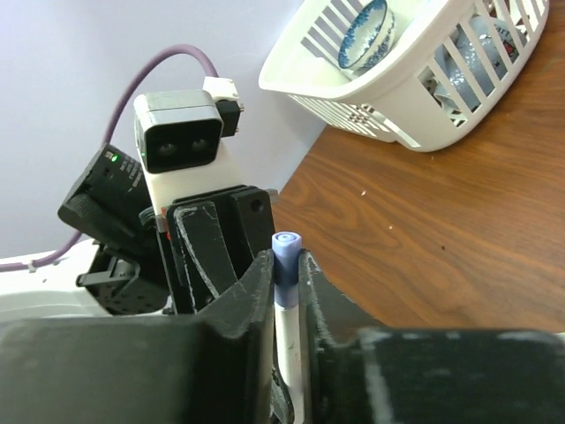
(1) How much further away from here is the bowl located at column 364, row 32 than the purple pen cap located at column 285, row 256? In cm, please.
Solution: 47.0 centimeters
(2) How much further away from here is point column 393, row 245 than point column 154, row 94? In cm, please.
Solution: 24.6 centimeters
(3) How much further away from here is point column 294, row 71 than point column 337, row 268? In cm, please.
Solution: 16.5 centimeters
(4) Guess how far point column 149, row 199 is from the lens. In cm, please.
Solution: 26.0 centimeters
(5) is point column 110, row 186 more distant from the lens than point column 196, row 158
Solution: yes
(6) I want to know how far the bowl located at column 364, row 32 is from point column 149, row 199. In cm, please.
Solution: 52.7 centimeters
